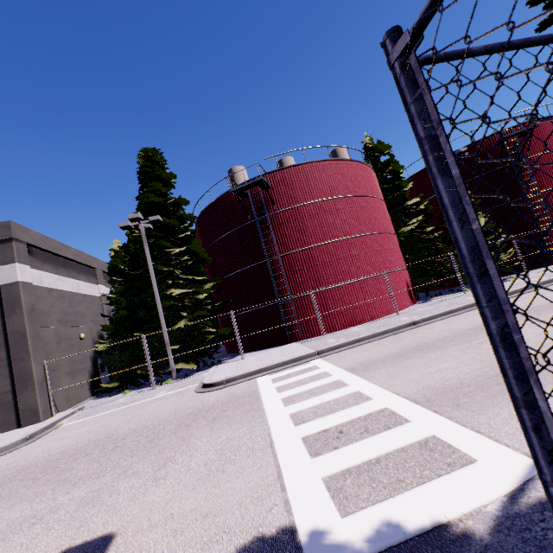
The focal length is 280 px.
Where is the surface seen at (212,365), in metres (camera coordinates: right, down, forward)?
(-4.20, 5.86, 18.28)

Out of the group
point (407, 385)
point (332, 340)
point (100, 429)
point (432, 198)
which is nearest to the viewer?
point (407, 385)

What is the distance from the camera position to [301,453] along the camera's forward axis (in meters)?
4.81

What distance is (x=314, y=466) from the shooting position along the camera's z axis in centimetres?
432

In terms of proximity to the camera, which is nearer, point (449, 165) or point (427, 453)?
point (449, 165)

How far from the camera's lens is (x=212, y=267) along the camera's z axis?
23.8 m

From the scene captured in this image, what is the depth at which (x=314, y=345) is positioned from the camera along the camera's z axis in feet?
51.1

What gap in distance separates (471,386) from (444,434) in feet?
6.16

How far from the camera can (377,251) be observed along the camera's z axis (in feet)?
67.7

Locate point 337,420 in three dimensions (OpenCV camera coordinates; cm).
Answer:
(125, 296, 568)

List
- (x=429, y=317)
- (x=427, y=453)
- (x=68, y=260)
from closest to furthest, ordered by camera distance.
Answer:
1. (x=427, y=453)
2. (x=429, y=317)
3. (x=68, y=260)

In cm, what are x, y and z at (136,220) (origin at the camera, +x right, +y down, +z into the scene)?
(-847, -336, 1667)

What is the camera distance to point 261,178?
1812cm

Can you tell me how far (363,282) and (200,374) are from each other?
12.3m

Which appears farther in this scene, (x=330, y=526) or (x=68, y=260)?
(x=68, y=260)

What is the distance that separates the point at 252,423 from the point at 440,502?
15.0 ft

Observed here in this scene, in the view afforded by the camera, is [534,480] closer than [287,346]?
Yes

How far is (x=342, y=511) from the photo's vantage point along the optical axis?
328 centimetres

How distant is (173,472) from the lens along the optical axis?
541 cm

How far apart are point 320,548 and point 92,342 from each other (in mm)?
23114

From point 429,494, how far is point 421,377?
13.2ft

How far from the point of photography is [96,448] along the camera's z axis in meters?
8.18

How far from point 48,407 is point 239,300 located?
1245 cm
